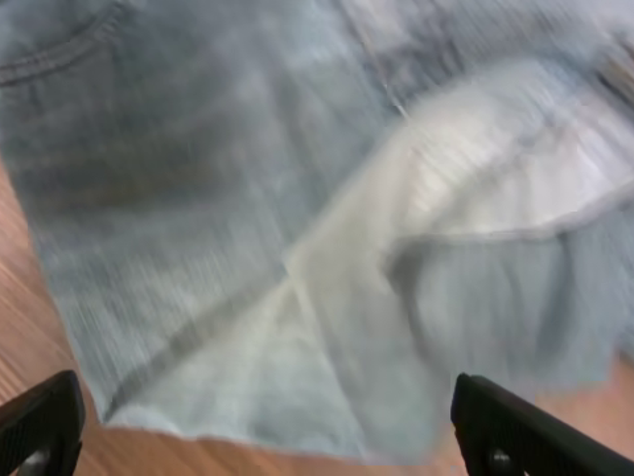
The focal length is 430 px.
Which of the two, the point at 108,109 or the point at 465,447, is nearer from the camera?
the point at 465,447

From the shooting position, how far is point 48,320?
20.9 cm

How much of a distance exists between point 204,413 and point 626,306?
20.9cm

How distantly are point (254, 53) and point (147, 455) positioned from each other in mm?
210

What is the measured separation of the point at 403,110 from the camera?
0.21 meters

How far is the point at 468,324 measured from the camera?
8.23 inches

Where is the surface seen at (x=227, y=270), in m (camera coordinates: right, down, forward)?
(-0.044, 0.016, 0.209)

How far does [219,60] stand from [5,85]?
0.10 metres

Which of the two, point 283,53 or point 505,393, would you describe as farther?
point 283,53

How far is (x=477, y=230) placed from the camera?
0.669 ft

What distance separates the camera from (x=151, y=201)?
206 mm

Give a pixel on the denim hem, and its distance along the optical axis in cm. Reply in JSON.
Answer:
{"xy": [255, 331], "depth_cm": 20.9}

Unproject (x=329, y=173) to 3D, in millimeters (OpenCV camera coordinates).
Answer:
(6, -31, 207)

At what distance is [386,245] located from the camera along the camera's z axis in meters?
0.20

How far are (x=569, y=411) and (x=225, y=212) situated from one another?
0.633 feet

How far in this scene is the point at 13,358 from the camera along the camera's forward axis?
0.21m

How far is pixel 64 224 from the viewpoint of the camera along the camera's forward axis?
0.668 feet
